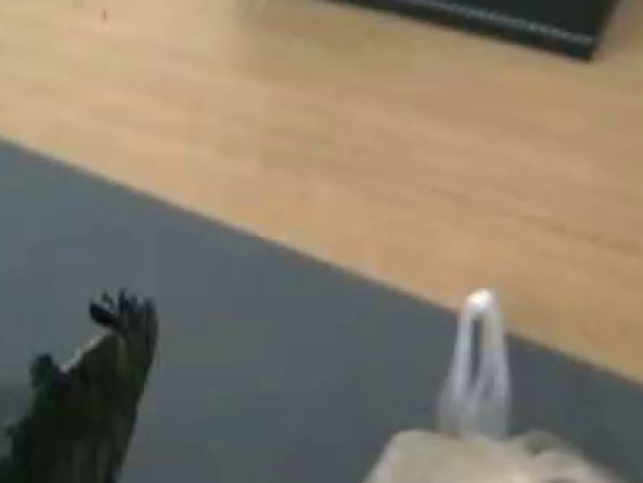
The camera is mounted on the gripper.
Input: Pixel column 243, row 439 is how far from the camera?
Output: About 9.4 in.
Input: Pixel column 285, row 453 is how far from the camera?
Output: About 9.2 in.
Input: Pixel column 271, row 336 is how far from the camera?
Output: About 10.4 in.
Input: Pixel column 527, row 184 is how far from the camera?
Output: About 11.7 in.
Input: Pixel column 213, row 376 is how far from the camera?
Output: About 10.1 in.
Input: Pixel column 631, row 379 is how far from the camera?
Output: About 9.0 in.
